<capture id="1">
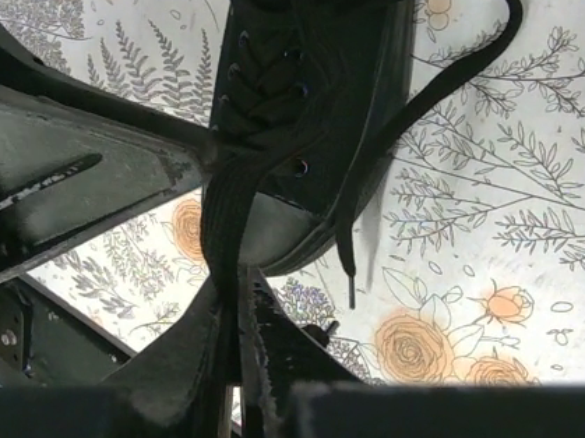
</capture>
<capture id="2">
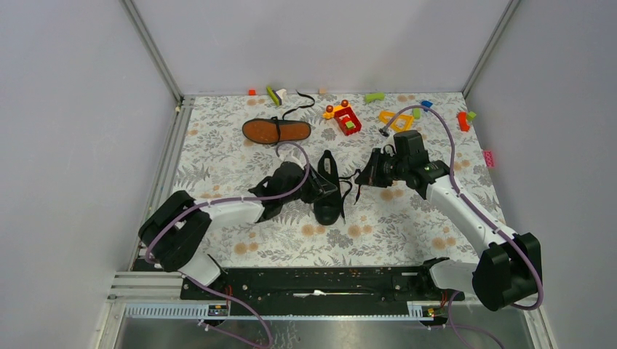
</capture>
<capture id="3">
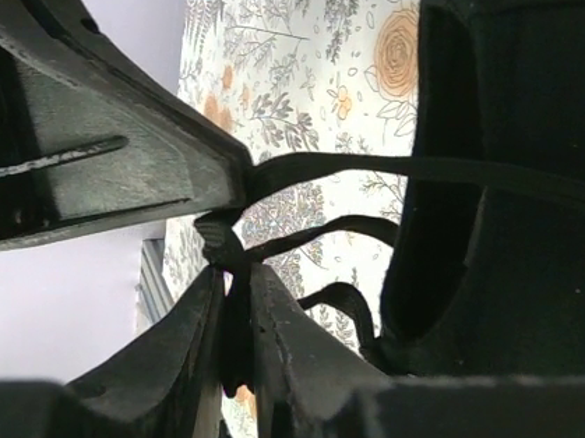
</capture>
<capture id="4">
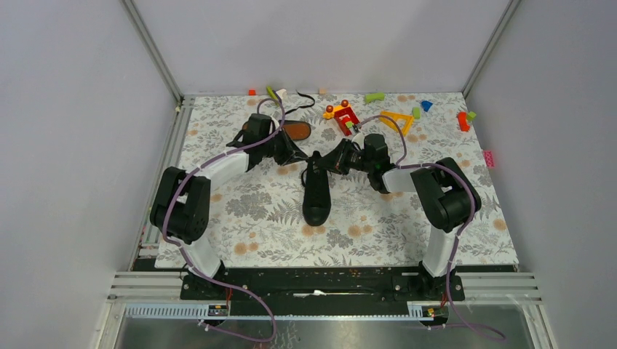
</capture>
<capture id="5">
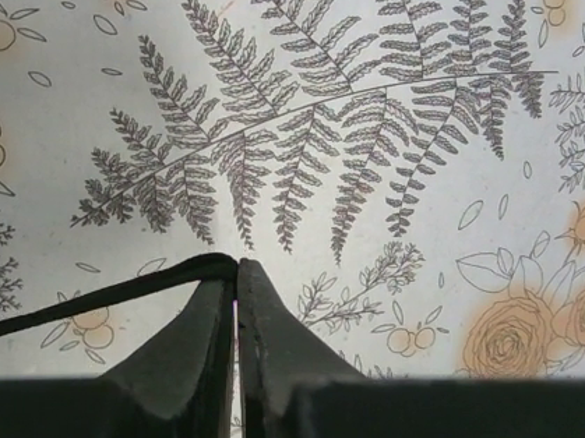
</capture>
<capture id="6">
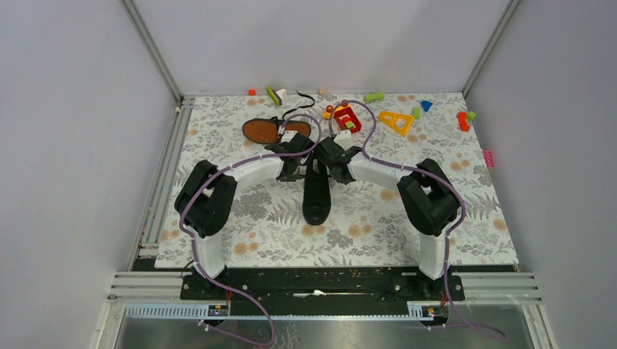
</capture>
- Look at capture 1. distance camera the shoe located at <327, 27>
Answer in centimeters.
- roughly 24 cm
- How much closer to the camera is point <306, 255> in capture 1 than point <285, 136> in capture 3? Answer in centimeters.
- 10 cm
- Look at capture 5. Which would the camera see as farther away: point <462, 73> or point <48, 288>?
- point <462, 73>
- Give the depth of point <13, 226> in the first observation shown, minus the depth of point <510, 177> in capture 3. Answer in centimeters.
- 6 cm
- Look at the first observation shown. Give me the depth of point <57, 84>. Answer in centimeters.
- roughly 22 cm
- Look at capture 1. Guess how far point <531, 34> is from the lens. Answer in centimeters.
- roughly 24 cm
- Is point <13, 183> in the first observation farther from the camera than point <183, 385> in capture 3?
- yes
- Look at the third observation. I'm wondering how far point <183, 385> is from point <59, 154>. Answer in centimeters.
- roughly 12 cm
